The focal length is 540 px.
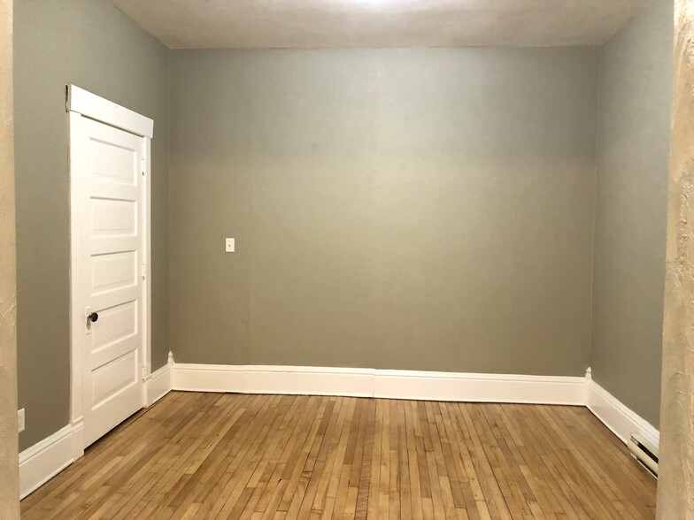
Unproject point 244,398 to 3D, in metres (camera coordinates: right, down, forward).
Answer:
(-0.82, 1.11, 4.31)

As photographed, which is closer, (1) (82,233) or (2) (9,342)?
(2) (9,342)

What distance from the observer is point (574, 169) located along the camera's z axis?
4.17 m

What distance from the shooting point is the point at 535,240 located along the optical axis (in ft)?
13.8

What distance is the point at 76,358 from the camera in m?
3.12

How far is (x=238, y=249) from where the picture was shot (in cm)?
441

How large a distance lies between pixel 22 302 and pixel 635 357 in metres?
3.56

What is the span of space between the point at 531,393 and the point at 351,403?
4.67 ft

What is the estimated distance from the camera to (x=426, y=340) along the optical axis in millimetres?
4324

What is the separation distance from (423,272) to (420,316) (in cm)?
35

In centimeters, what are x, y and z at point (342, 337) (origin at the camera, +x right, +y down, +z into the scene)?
(-4, 63, 438)

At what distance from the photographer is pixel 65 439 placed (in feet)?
9.91

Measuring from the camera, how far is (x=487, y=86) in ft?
13.8

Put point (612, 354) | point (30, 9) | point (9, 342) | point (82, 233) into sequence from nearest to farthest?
point (9, 342) < point (30, 9) < point (82, 233) < point (612, 354)

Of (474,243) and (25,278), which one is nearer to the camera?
(25,278)

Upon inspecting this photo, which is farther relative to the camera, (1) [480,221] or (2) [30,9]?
(1) [480,221]

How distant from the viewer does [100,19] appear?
3.34 meters

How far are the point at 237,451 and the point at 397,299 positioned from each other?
1726 mm

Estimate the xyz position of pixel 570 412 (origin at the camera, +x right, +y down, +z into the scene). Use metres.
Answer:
(1.69, 1.15, 4.07)

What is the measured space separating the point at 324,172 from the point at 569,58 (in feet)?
6.83

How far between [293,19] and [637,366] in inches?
126

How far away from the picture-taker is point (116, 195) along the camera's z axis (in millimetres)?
3572

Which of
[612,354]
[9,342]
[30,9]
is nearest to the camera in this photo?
[9,342]
